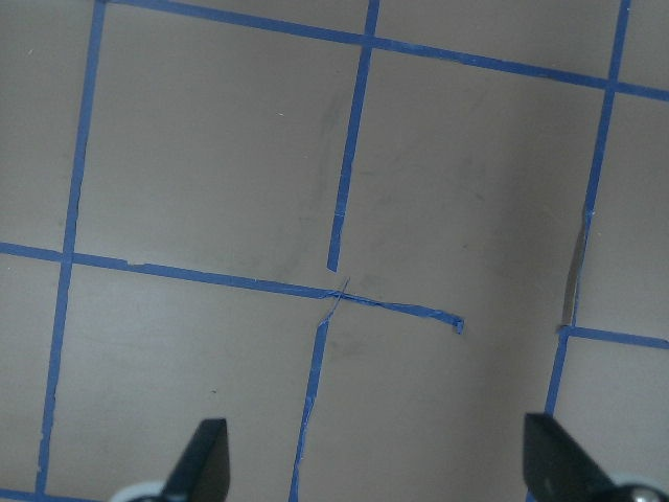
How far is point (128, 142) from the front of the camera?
446 mm

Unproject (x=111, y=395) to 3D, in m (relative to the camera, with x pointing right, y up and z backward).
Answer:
(-0.218, -0.140, -0.469)

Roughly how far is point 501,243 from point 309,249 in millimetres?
185

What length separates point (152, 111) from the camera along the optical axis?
44.4 cm

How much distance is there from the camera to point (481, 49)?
453 mm

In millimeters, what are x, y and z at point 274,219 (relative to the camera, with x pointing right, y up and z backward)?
(-59, 30, -459)

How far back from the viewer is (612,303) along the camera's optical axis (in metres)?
0.481

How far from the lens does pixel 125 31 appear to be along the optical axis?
0.437 m

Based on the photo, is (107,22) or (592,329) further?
(592,329)

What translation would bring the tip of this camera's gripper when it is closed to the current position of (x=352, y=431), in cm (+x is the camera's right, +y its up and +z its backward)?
(0.4, -12.1, -32.1)

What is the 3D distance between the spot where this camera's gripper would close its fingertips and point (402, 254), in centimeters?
31.6

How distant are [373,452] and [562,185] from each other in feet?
1.050

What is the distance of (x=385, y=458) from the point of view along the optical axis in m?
0.485

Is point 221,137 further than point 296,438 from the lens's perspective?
No

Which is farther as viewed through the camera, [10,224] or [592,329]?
[592,329]

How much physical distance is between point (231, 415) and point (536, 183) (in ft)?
1.218

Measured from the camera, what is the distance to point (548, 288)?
18.77 inches

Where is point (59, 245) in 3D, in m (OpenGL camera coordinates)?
(-0.259, 0.005, -0.452)

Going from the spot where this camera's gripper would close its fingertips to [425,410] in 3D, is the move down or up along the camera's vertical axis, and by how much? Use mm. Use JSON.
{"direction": "down", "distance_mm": 101}

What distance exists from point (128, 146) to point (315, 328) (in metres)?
0.243

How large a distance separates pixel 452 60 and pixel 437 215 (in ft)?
0.476

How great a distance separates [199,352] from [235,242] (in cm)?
11.3

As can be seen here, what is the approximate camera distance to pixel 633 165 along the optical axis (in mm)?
470

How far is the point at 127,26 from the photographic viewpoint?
43.7 cm

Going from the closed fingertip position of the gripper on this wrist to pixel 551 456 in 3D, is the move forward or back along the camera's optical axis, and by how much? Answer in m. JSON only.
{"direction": "back", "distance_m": 0.034}
